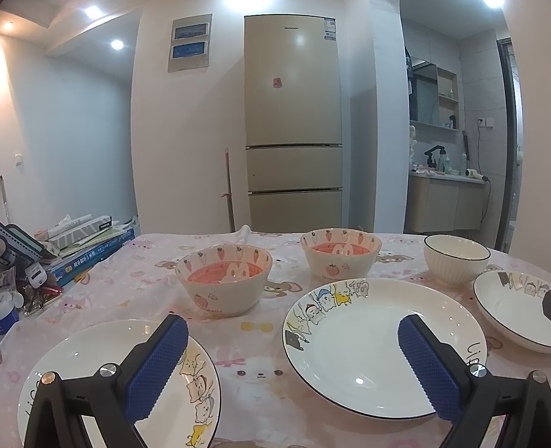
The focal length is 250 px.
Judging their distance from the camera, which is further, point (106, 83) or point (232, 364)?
point (106, 83)

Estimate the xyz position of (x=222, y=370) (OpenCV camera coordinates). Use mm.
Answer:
(-51, 134, 202)

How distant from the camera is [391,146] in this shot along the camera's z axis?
4.569 ft

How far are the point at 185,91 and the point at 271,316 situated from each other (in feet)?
6.037

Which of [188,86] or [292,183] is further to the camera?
[188,86]

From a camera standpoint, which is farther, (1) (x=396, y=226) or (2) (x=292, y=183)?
(1) (x=396, y=226)

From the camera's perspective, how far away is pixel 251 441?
0.130 metres

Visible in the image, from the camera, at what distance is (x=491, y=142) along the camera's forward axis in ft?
4.856

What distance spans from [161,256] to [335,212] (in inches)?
42.99

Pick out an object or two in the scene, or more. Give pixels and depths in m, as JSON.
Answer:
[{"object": "fridge", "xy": [292, 126], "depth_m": 1.265}, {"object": "white ribbed bowl", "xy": [457, 259], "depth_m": 0.276}]

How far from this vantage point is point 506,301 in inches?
9.67

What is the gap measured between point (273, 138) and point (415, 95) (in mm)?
1406

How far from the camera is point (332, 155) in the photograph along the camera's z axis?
4.326 ft

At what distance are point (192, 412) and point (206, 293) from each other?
129 millimetres

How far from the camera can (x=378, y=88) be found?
1.294 metres

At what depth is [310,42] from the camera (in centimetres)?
113.3

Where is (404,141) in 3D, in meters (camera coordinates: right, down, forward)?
(0.797, -0.538, 1.385)

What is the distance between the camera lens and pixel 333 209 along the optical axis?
1.397 meters
